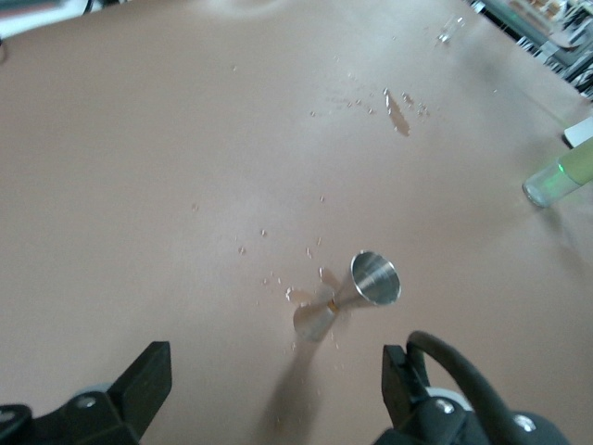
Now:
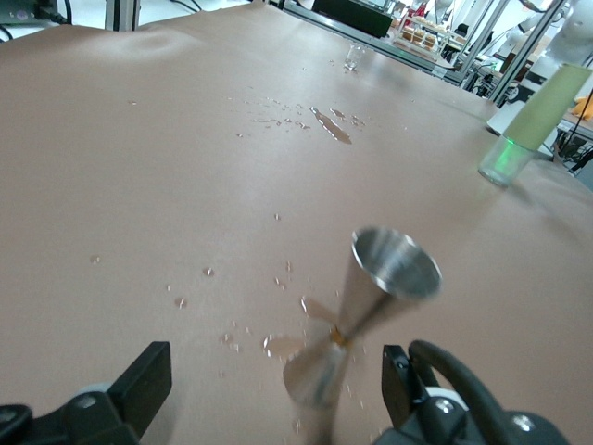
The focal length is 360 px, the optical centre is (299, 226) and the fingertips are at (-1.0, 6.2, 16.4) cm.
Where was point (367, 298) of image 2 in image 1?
[351, 293]
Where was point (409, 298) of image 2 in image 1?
[374, 302]
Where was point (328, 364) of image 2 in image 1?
[322, 318]
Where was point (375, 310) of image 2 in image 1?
[354, 300]
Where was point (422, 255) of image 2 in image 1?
[395, 276]
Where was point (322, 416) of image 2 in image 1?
[311, 346]
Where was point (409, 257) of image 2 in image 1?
[387, 274]
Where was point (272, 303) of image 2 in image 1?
[300, 265]
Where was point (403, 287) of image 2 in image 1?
[372, 295]
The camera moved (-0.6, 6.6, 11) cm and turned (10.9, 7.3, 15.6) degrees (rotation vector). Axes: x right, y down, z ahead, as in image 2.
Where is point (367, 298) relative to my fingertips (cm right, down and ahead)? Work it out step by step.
In image 1: (351, 293)
Lens distortion: small
With the camera's turn undone = (351, 293) rotated by (-10.9, -7.3, -15.6) degrees = (333, 354)
Parallax in y = 354 − 298 = 56 px
Pixels from centre = 354 − 226 = 128 px
Depth = (focal length × move down − pixels from centre × move ahead) / parallax = (360 × 6.6 − 128 × 11) / 56 = (2376 − 1408) / 56 = 968 / 56 = 17.3 cm
Right of the camera = (x − centre x) × depth / focal length = (367 − 299) × 17.3 / 360 = 3.3 cm
Down from the camera = (y − centre y) × depth / focal length = (298 − 226) × 17.3 / 360 = 3.5 cm
Offset = (right, down, depth) − fingertips = (3.3, 3.5, 17.3) − (-1.0, 6.2, 16.4) = (4.3, -2.7, 0.9) cm
Would closing now pinch that exact spot? no
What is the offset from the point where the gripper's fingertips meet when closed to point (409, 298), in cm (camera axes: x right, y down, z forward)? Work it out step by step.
In image 1: (374, 302)
Lens distortion: small
With the camera's turn undone = (374, 302) rotated by (-10.9, -7.3, -15.6) degrees = (358, 356)
Parallax in y = 356 − 298 = 58 px
Pixels from centre = 356 − 226 = 130 px
Depth = (focal length × move down − pixels from centre × move ahead) / parallax = (360 × 6.6 − 130 × 11) / 58 = (2376 − 1430) / 58 = 946 / 58 = 16.3 cm
Right of the camera = (x − centre x) × depth / focal length = (409 − 299) × 16.3 / 360 = 5.0 cm
Down from the camera = (y − centre y) × depth / focal length = (298 − 226) × 16.3 / 360 = 3.3 cm
Offset = (right, down, depth) − fingertips = (5.0, 3.3, 16.3) − (-1.0, 6.2, 16.4) = (6.0, -2.9, -0.1) cm
Would closing now pinch that exact spot? no
